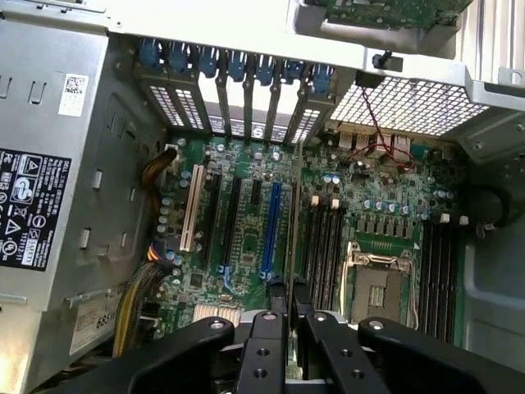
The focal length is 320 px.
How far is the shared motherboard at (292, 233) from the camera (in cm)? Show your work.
Actual size ≈ 27.8 cm
Edges: (154, 234), (423, 233)
Apparent size = √((423 - 154)² + (234 - 233)²) = 269 px
Depth = focal length · actual size / apparent size = 320 · 27.8 / 269 = 33.1 cm
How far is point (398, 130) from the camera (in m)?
0.313
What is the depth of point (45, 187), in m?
0.180
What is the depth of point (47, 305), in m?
0.172
